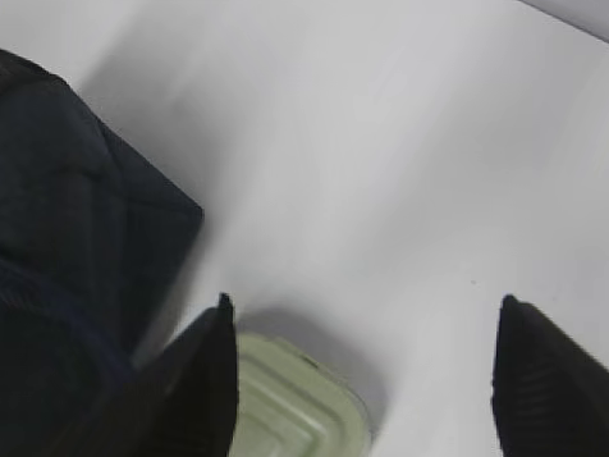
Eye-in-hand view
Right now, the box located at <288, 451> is 21.7cm from the gripper tips.
